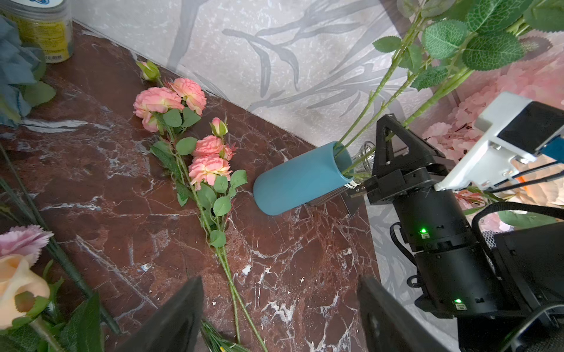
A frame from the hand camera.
If the blue vase is towed to the right on screen, is it being pulled toward the jar?
Answer:
no
Working rightmost-first in the camera view, which should be grasped before the other, the blue vase or the jar?
Answer:
the blue vase
